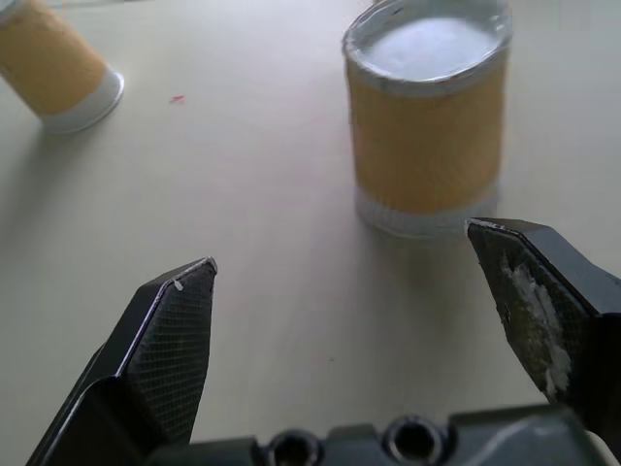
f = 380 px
The distance between the lens and the spot at 405,145 is 13.9 centimetres.
A string stretched from the spot at 408,251 to the spot at 495,183 would measure 4.8 centimetres.
The real-world distance between the spot at 476,93 and the spot at 343,191 is approximately 8.8 centimetres.
From the lens, the spot at 343,191 is about 20.0 centimetres away.
